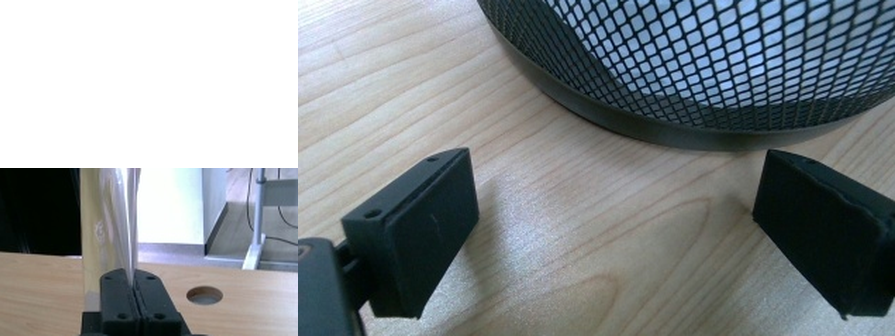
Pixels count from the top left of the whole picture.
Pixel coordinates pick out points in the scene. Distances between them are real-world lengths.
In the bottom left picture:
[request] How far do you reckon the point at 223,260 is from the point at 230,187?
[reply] Best guess: 1.39 m.
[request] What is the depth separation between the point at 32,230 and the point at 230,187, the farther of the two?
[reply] Around 1.27 m, I think.
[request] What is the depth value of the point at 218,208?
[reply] 2.15 m, roughly.
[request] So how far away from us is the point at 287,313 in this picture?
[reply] About 0.39 m.
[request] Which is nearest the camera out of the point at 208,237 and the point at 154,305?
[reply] I'd say the point at 154,305.
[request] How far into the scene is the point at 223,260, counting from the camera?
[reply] Estimated at 1.77 m.
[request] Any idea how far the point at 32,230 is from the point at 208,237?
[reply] About 1.02 m, straight-line.
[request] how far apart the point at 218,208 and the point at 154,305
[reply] About 2.13 m, straight-line.
